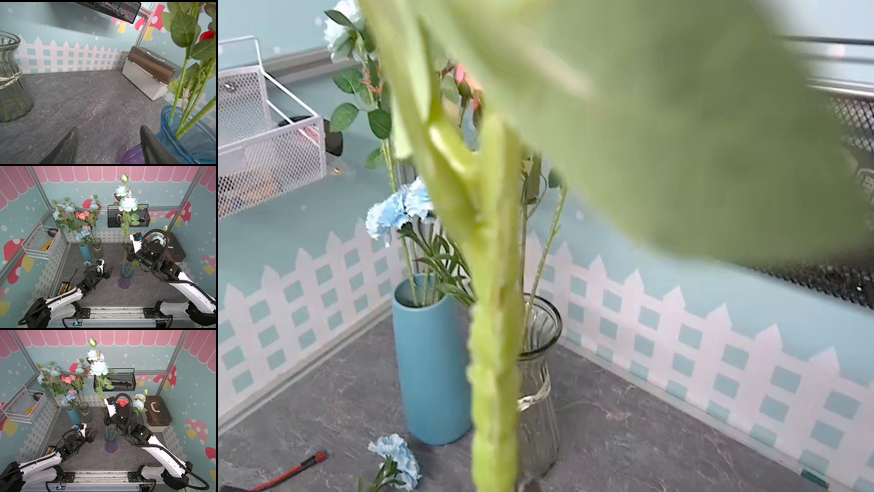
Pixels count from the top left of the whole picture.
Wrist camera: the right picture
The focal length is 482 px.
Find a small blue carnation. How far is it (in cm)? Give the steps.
Position in the image: (403, 452)
Endpoints: (381, 436), (415, 488)
Apparent size = √((415 − 381)² + (488 − 436)²) = 62 px
Real size ≈ 7.3 cm
Depth = focal length × real size ÷ apparent size = 482 × 7.3 ÷ 62 = 56.8 cm
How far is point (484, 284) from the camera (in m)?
0.07
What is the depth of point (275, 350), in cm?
81.8
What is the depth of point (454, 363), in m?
0.60
